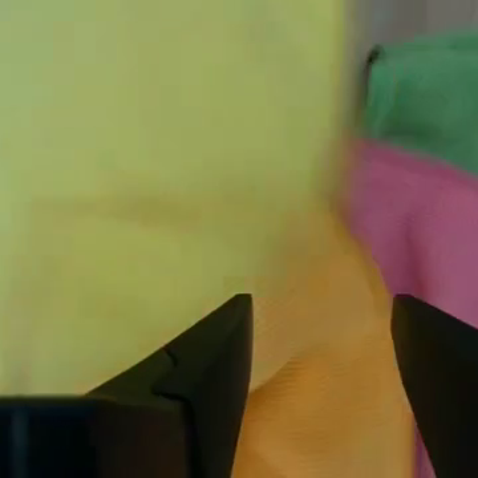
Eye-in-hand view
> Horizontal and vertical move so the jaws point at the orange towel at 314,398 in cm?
0.1 cm left, 5.1 cm down
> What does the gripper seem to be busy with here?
Handling colourful cloths
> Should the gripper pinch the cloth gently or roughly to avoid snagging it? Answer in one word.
Gently
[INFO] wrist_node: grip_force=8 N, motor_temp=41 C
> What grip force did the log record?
8 N
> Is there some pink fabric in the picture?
Yes, there is a piece of pink fabric on the right side.
